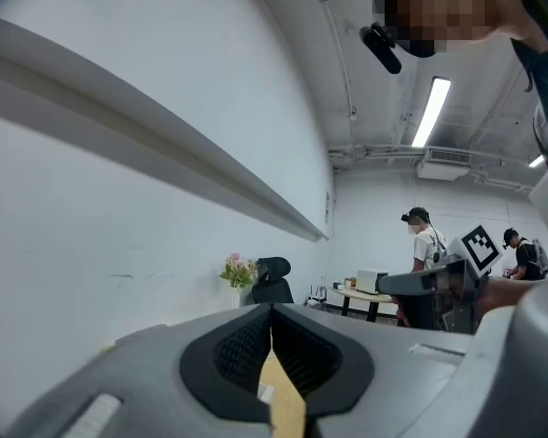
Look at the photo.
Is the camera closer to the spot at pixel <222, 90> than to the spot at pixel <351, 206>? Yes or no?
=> yes
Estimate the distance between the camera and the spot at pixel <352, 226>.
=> About 3.30 meters.
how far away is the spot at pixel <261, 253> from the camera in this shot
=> 1.17 meters or so.
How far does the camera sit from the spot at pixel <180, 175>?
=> 0.58 meters.
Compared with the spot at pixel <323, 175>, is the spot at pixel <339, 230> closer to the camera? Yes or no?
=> no
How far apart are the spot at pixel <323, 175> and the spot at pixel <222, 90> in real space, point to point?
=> My estimate is 2.12 meters.
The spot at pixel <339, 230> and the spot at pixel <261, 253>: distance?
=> Approximately 2.72 meters.
